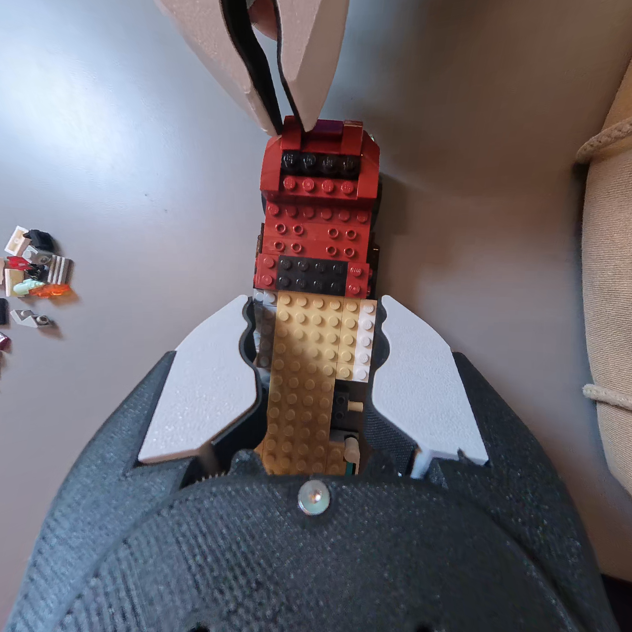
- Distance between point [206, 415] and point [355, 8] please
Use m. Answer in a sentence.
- From point [206, 415] to point [355, 8] it is 0.21 m.
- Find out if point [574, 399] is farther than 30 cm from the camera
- No
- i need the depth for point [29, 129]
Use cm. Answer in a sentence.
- Looking through the camera, point [29, 129] is about 16 cm away.
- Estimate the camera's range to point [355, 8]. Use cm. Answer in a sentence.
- In this image, the depth of point [355, 8] is roughly 14 cm.
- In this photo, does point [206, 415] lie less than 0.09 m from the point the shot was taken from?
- Yes
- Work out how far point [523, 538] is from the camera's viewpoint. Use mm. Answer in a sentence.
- From the viewpoint of this photo, point [523, 538] is 48 mm away.
